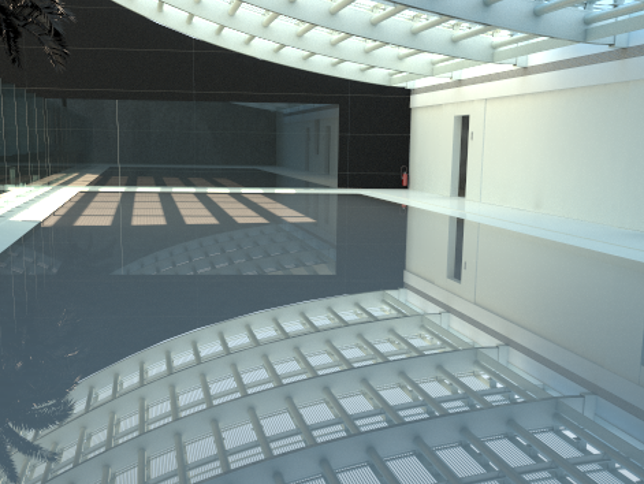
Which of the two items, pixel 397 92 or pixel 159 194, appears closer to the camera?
pixel 159 194

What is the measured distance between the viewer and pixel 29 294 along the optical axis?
12.0 metres

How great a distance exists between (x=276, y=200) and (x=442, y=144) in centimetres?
658

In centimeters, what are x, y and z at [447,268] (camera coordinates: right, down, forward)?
(158, 34, 1533)

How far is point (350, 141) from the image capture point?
137 ft

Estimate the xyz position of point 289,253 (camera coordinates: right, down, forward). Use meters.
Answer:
(-0.46, 0.17, 17.12)

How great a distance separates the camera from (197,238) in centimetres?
1957

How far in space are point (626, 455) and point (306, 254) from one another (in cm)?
1119

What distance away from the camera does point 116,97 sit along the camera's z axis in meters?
40.6

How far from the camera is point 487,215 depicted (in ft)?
87.9

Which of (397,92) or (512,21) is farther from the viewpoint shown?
(397,92)

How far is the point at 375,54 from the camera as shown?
3505cm

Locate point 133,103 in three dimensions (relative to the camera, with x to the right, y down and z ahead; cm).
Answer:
(-592, -420, 3940)

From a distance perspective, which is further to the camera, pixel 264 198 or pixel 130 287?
pixel 264 198

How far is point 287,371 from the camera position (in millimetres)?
8092

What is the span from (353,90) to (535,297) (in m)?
29.7

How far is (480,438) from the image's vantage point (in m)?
6.25

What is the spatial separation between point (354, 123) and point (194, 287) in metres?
29.4

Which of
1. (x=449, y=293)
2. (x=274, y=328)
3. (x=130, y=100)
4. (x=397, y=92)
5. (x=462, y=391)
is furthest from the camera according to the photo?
(x=397, y=92)

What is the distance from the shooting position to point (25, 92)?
3216 cm

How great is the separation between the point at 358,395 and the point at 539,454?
5.40 ft

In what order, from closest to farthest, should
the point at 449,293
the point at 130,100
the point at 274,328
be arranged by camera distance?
the point at 274,328, the point at 449,293, the point at 130,100

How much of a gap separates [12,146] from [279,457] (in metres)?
23.9
